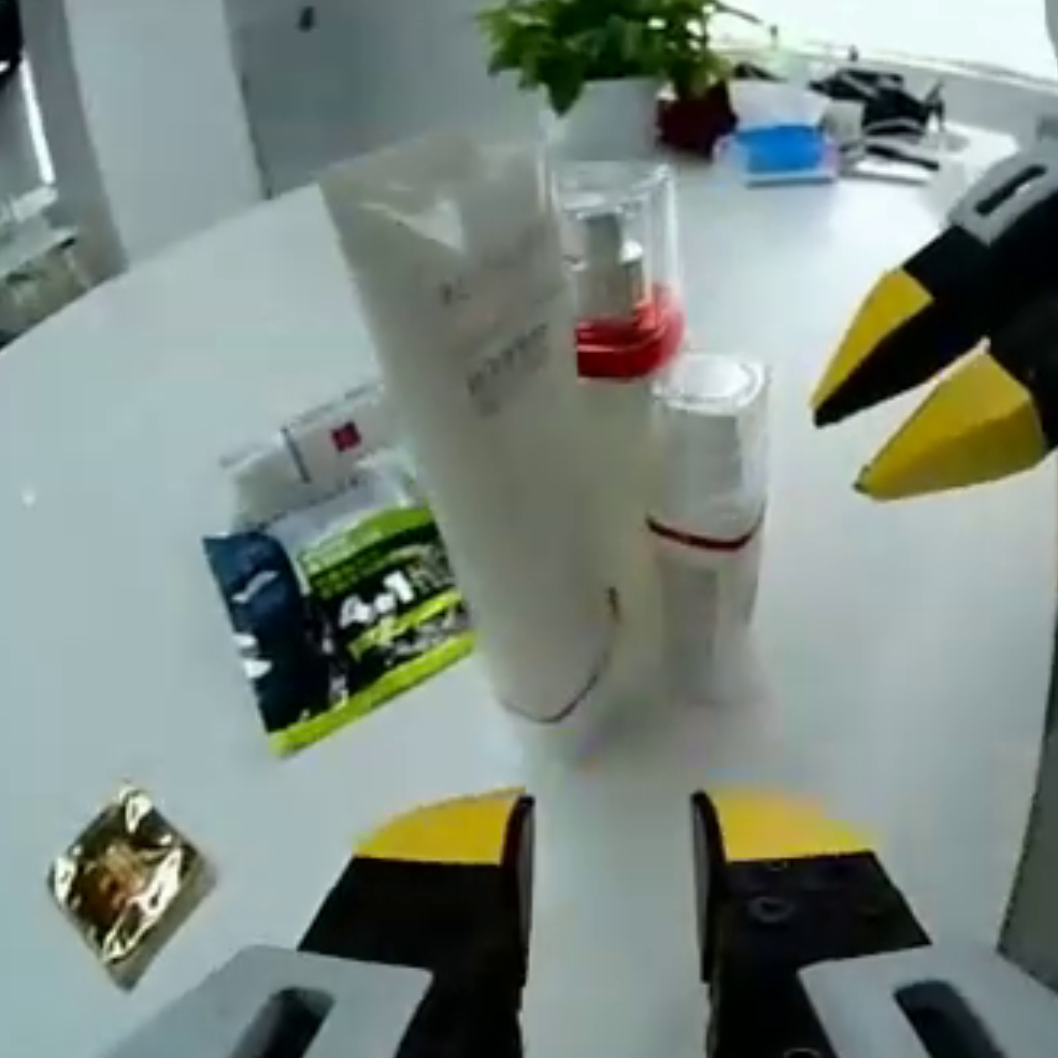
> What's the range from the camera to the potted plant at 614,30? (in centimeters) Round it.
Approx. 74 cm
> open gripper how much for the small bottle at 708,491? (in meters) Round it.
Approx. 0.03 m
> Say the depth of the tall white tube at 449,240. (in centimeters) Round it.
Approx. 11 cm
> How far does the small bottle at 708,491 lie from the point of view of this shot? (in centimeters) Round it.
Approx. 17 cm
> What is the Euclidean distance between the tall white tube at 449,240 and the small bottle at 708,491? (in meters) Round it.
Approx. 0.09 m
